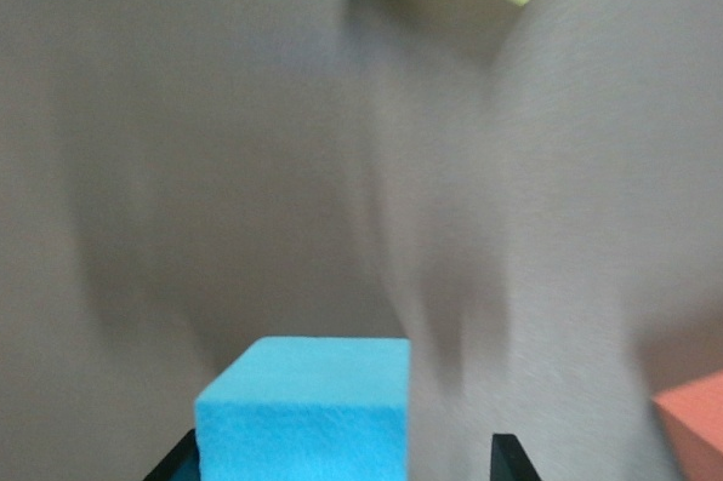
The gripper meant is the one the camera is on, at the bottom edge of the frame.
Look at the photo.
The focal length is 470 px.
* **the orange block at 715,414 position wrt fingertips:** Right: 12.0cm; up: 1.9cm; back: 0.9cm
* **the teal-blue block at 302,421 position wrt fingertips:** Left: 1.1cm; up: 2.9cm; back: 4.0cm
